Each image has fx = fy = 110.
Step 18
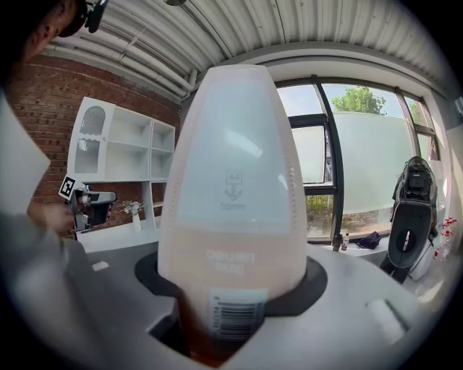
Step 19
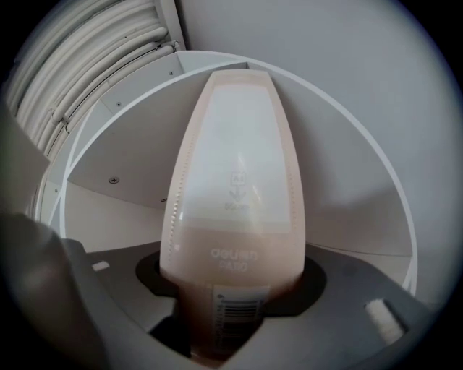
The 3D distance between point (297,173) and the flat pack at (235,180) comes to 5 cm.
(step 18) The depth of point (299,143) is 117 cm.
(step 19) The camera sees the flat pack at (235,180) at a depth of 8 cm.
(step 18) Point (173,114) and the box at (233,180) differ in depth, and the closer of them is the box at (233,180).
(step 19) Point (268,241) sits 7 cm from the camera.
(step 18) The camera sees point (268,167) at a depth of 7 cm.
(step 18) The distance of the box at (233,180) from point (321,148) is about 153 cm.
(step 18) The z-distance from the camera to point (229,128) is 8 cm.
